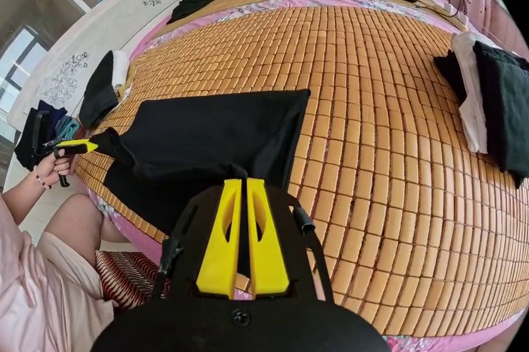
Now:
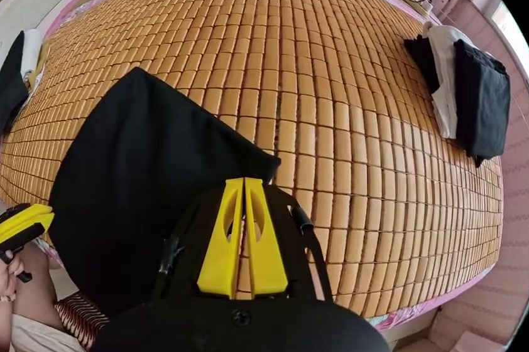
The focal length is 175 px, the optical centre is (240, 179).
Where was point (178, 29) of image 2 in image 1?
[237, 67]
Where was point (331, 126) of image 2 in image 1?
[343, 140]
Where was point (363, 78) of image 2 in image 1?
[382, 98]
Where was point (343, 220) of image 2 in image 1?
[343, 219]
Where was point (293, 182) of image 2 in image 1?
[301, 181]
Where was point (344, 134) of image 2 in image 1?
[355, 146]
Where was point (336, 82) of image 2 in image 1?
[353, 104]
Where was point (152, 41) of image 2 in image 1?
[217, 75]
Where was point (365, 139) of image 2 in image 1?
[376, 151]
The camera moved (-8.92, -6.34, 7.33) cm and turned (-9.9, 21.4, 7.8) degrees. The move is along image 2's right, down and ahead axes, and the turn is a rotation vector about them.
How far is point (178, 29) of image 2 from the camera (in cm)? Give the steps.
Same point in image 1: (237, 67)
Lens distortion: too large to triangulate
Depth ≈ 33.6 cm
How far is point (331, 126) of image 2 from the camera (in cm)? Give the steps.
Same point in image 1: (343, 140)
Lens distortion: too large to triangulate
Depth ≈ 26.2 cm
